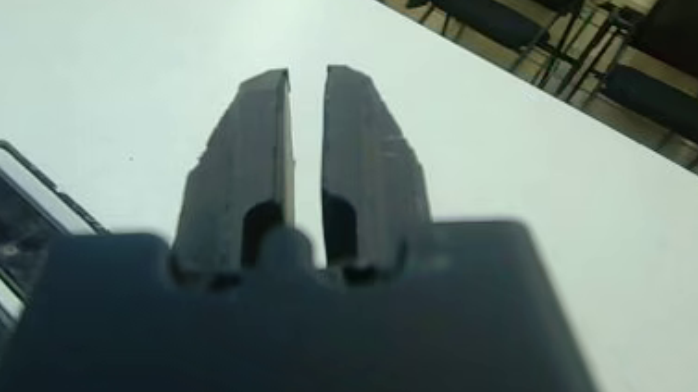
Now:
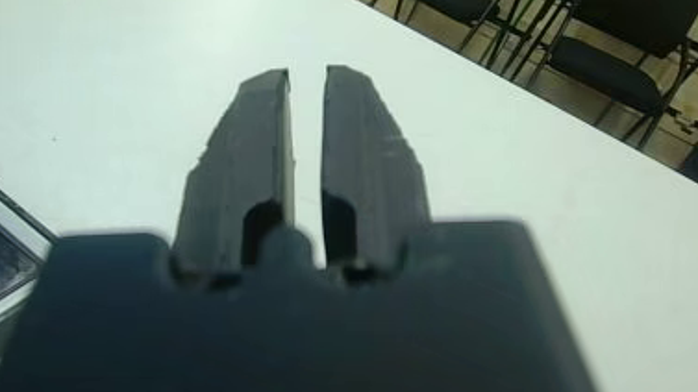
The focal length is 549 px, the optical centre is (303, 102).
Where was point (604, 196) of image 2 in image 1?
[693, 239]
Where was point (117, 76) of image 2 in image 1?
[189, 96]
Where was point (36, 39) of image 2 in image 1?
[110, 56]
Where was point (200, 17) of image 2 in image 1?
[266, 38]
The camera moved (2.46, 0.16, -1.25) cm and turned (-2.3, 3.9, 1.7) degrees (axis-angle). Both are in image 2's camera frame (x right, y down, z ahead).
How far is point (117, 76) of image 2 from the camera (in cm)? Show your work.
Same point in image 1: (189, 96)
Lens distortion: small
Corrected for the turn = (189, 96) rotated by (2.3, -3.9, -1.7) degrees = (149, 78)
Disparity in x = 149 - 117 = 32 px
Pixels from centre = 149 - 303 = -154 px
Depth = (focal length * move right - pixels from centre * move ahead) / disparity = (549 * 2.46 - (-154) * (-1.25)) / 32 = (1350.54 - 192.5) / 32 = 1158.04 / 32 = 36.2 cm
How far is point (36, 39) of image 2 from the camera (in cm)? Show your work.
Same point in image 1: (110, 56)
Lens distortion: small
Corrected for the turn = (110, 56) rotated by (2.3, -3.9, -1.7) degrees = (64, 39)
Disparity in x = 64 - 36 = 28 px
Pixels from centre = 64 - 303 = -239 px
Depth = (focal length * move right - pixels from centre * move ahead) / disparity = (549 * 2.46 - (-239) * (-1.25)) / 28 = (1350.54 - 298.75) / 28 = 1051.79 / 28 = 37.6 cm
